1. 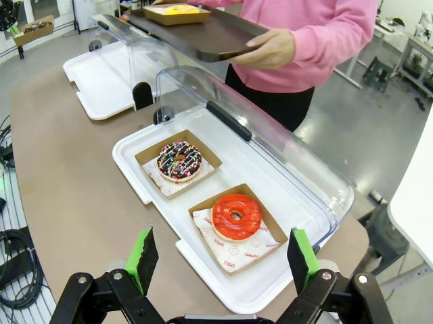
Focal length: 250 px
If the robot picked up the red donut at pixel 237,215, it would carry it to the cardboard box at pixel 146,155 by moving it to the left in the frame.
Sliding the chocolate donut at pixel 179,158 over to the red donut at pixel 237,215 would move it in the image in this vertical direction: down.
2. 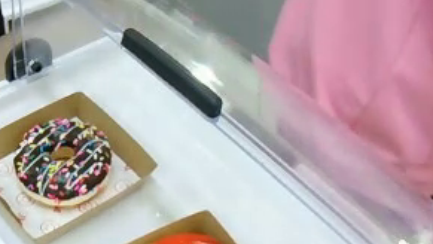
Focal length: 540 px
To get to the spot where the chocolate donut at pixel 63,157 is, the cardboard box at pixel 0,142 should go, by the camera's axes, 6.7 centimetres to the right, 1.6 centimetres down and 2.0 centimetres back.
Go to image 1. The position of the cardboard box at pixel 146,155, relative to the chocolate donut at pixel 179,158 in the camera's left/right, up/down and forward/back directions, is 7.6 centimetres to the left, 0.8 centimetres up and 1.5 centimetres forward.
